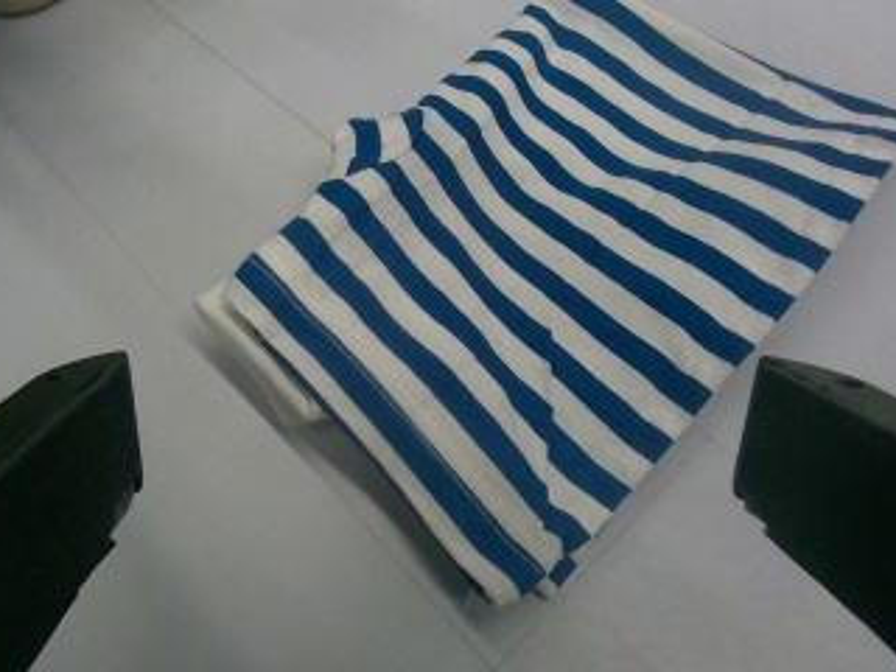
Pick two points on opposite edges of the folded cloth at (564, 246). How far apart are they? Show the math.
Actual size ≈ 13.6 cm
Endpoints: (399, 112), (725, 378)
Apparent size = √((725 - 399)² + (378 - 112)²) = 421 px
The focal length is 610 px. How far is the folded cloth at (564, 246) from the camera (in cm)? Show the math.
Distance from the camera = focal length · actual size / apparent size = 610 · 13.6 / 421 = 19.7 cm
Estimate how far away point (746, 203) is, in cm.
18.7
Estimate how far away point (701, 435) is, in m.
0.18
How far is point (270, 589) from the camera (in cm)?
17.6
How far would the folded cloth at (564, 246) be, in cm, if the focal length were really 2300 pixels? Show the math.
Distance from the camera = focal length · actual size / apparent size = 2300 · 13.6 / 421 = 74.3 cm
